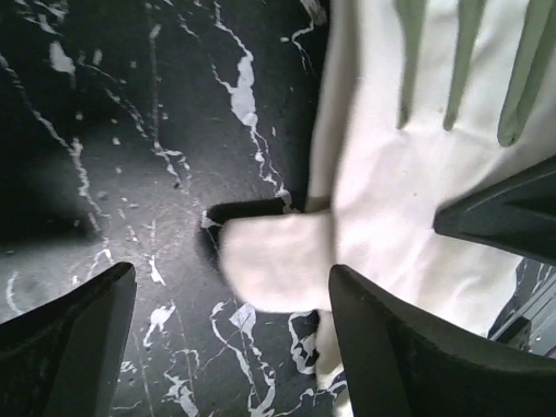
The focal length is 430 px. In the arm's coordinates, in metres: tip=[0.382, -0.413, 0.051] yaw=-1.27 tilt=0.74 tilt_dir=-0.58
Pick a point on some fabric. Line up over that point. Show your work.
Fabric: pixel (466, 49)
Going straight down, the gripper lands at: (182, 233)
Offset right in the image ≈ 0.129 m
Offset up in the image ≈ 0.069 m
Image right, in the arm's axes = (cos(yaw), sin(yaw)) = (cos(-1.27), sin(-1.27)) = (0.296, -0.955)
Image up, in the arm's axes = (-sin(yaw), cos(yaw)) = (0.955, 0.296)
Move = offset right * image right + offset up * image up = 0.129 * (0.296, -0.955) + 0.069 * (0.955, 0.296) = (0.104, -0.103) m
New position = tip + move = (0.382, -0.413) + (0.104, -0.103) = (0.486, -0.516) m
Distance to move = sqrt(0.104^2 + (-0.103)^2) = 0.146 m
Lined up to begin with (within 0.02 m)? 0.146 >= 0.02, so no
